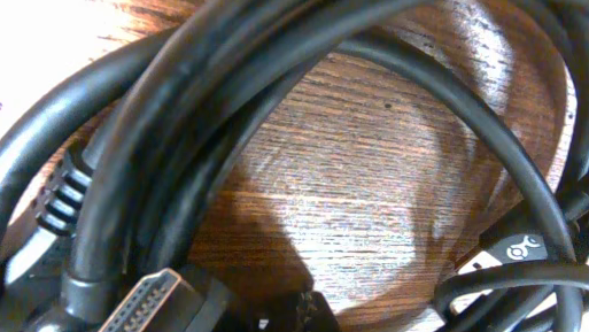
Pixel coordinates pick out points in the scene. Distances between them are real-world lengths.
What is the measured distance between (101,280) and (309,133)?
44 millimetres

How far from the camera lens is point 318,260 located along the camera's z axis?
9.3cm

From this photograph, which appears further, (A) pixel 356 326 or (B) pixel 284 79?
(A) pixel 356 326

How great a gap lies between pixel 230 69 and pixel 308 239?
0.05 metres

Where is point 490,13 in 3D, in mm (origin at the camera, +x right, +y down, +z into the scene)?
(40, -31, 75)

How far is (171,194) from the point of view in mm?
63

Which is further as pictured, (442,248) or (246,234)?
(442,248)

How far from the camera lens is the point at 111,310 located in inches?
2.40

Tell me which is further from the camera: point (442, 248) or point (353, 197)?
point (442, 248)

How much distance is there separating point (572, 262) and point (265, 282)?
0.07 metres

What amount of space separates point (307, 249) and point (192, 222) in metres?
0.03

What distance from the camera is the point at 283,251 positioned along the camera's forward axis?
87 millimetres

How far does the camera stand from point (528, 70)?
0.281 feet

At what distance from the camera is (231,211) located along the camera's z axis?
3.03 inches

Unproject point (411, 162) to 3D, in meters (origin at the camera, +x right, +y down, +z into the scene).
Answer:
(0.028, -0.001, 0.087)

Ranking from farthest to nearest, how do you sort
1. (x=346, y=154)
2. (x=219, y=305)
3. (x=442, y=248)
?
(x=442, y=248), (x=346, y=154), (x=219, y=305)

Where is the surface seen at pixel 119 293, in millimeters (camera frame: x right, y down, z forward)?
(-29, 21, 62)

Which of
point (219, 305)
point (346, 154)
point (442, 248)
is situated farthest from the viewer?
point (442, 248)

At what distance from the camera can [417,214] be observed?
97mm

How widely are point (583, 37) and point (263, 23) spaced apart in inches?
2.75

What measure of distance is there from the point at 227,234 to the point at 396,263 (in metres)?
0.05

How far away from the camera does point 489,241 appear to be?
98 millimetres

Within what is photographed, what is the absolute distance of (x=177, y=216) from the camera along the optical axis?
6.4cm
